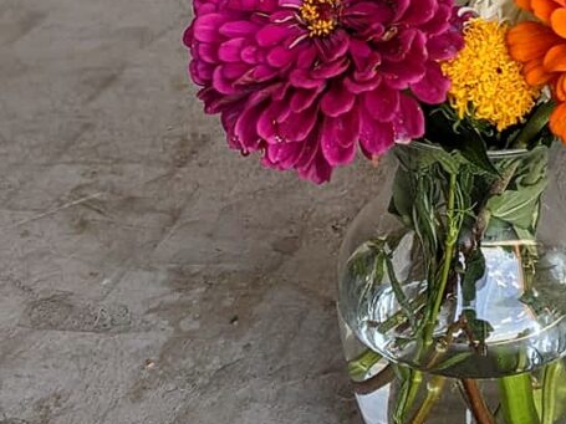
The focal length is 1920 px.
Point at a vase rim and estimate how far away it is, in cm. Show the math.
Location: (489, 151)
Edge pixels: (396, 143), (549, 153)
Size in the image = √((549 − 396)² + (153 − 143)²) = 153 px
Physical size ≈ 6.0 cm
Depth = focal length × physical size / size in the image = 1920 × 6.0 / 153 = 75.3 cm
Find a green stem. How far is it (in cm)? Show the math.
Location: (444, 262)
Edge pixels: (421, 352), (455, 177)
Size in the image = √((455 − 421)² + (352 − 177)²) = 178 px
Physical size ≈ 7.3 cm
Depth = focal length × physical size / size in the image = 1920 × 7.3 / 178 = 78.7 cm
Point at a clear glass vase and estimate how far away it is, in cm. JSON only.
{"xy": [465, 317], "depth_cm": 80.7}
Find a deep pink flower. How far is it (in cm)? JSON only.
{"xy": [324, 35], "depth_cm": 67.5}
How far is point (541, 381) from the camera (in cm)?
82.9
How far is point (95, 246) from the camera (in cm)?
106.1
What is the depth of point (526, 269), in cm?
81.6
